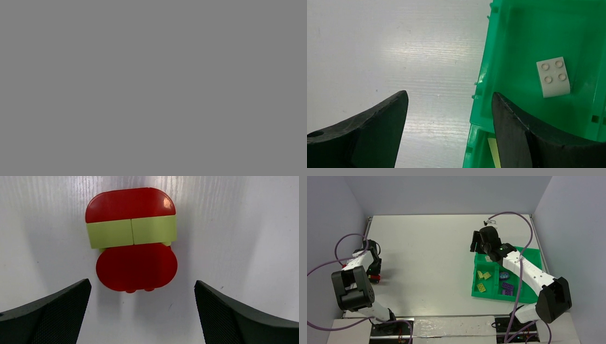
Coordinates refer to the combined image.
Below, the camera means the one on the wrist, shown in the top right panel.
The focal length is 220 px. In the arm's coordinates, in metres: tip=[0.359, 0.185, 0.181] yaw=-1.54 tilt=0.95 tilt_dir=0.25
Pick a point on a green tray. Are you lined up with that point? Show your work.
Green tray: pixel (523, 16)
Where the gripper would land, going straight down: (474, 90)
Gap right in the image ~ 0.049 m
Gap up in the image ~ 0.097 m
Image right, in the arm's axes = (cos(yaw), sin(yaw)) = (cos(-1.54), sin(-1.54)) = (0.031, -1.000)
Image up, in the arm's axes = (-sin(yaw), cos(yaw)) = (1.000, 0.031)
Move = gap right * image right + gap up * image up = 0.049 * (0.031, -1.000) + 0.097 * (1.000, 0.031) = (0.099, -0.046) m
Goal = tip + move = (0.359, 0.185) + (0.099, -0.046) = (0.458, 0.139) m
Distance to move = sqrt(0.099**2 + (-0.046)**2) = 0.109 m
Lined up (within 0.02 m)? 0.109 >= 0.02, so no
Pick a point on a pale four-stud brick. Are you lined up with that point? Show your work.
Pale four-stud brick: pixel (552, 77)
Where the gripper would land, going straight down: (474, 90)
Gap right in the image ~ 0.082 m
Gap up in the image ~ 0.013 m
Image right, in the arm's axes = (cos(yaw), sin(yaw)) = (cos(-1.54), sin(-1.54)) = (0.031, -1.000)
Image up, in the arm's axes = (-sin(yaw), cos(yaw)) = (1.000, 0.031)
Move = gap right * image right + gap up * image up = 0.082 * (0.031, -1.000) + 0.013 * (1.000, 0.031) = (0.016, -0.082) m
Goal = tip + move = (0.359, 0.185) + (0.016, -0.082) = (0.375, 0.103) m
Distance to move = sqrt(0.016**2 + (-0.082)**2) = 0.084 m
Lined up (within 0.02 m)? 0.084 >= 0.02, so no
